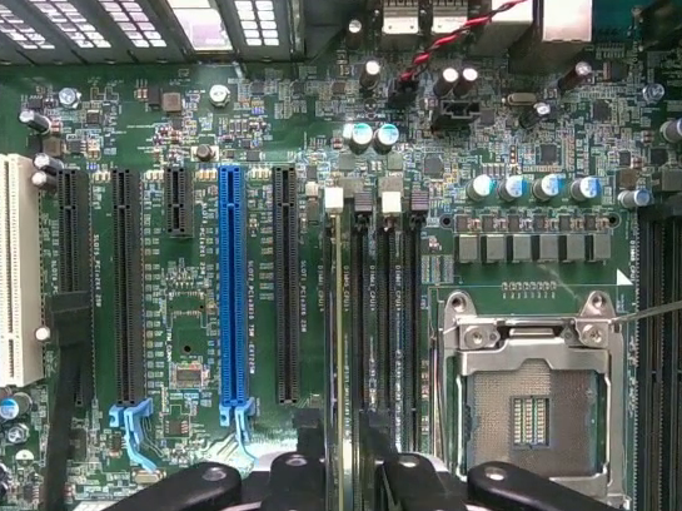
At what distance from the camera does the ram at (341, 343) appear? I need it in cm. 19.2 cm.
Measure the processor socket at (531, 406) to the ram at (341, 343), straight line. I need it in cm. 7.9 cm.
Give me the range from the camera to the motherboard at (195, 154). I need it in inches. 7.5 in.
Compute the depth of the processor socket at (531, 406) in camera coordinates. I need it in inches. 7.7 in.
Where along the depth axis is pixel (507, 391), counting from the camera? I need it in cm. 19.4 cm.
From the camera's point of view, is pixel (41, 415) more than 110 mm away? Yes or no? Yes.
